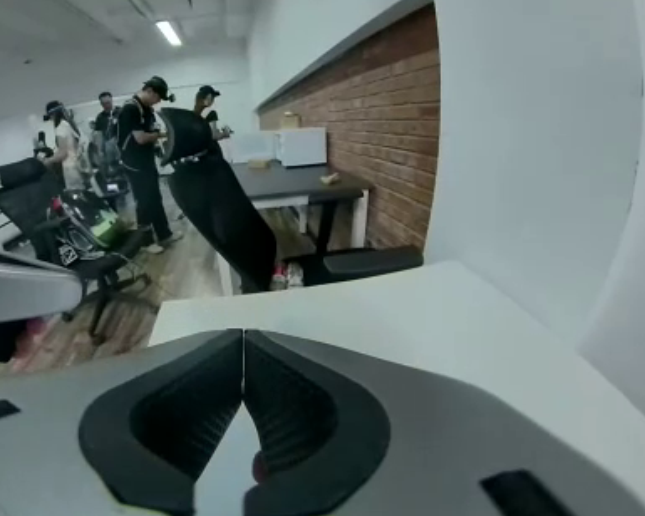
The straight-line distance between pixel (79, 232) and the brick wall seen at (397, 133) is 60.9 inches.
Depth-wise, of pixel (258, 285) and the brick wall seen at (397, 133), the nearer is pixel (258, 285).
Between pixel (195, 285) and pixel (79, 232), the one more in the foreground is pixel (79, 232).
